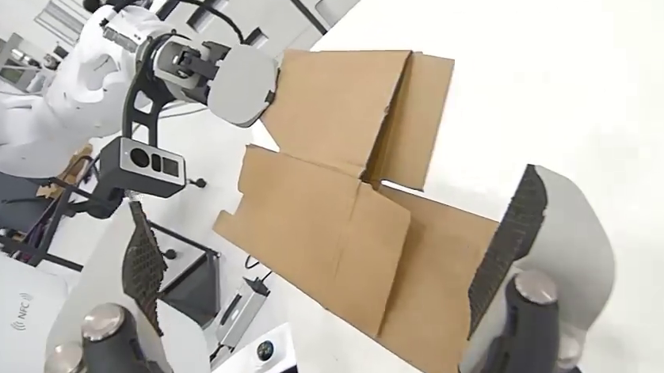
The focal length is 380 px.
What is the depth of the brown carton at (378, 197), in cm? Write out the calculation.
True size ≈ 15.1 cm
Opposite edges: (332, 311), (437, 58)
Apparent size = √((437 - 332)² + (311 - 58)²) = 274 px
Distance from the camera = focal length · true size / apparent size = 380 · 15.1 / 274 = 20.9 cm
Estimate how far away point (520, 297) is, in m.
0.08
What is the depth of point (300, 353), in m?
0.41
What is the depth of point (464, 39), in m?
0.49
